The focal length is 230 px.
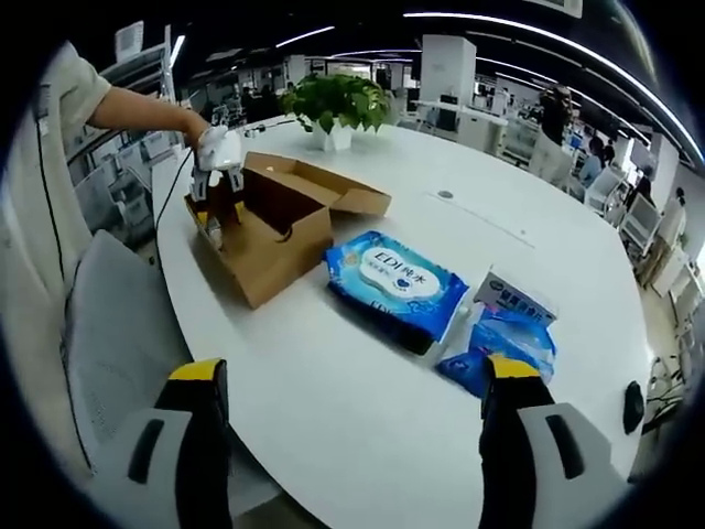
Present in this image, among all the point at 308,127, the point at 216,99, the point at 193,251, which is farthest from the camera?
the point at 216,99

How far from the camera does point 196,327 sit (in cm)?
26.7

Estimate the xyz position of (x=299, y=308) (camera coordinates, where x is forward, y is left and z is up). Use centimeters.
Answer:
(29.8, 7.3, -6.3)

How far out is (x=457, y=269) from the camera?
346 mm

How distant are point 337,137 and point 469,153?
0.544 metres

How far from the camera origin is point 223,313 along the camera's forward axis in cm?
28.7

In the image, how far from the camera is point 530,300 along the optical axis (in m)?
0.224

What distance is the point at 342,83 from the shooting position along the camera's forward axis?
56.0 centimetres

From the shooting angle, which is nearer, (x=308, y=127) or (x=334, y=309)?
(x=334, y=309)

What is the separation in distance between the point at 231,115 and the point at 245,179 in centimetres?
573.1

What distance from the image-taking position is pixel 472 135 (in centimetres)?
242.5

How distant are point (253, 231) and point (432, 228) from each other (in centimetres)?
34.1

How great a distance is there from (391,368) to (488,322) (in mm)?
118

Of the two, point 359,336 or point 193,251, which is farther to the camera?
point 193,251

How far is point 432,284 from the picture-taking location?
271mm

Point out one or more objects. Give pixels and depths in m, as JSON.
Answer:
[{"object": "wipes pack", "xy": [394, 278], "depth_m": 0.274}, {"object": "white table", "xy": [364, 364], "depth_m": 0.243}]

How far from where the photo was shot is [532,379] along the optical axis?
0.067 m

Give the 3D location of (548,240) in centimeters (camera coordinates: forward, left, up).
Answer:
(40.3, -45.6, 4.7)
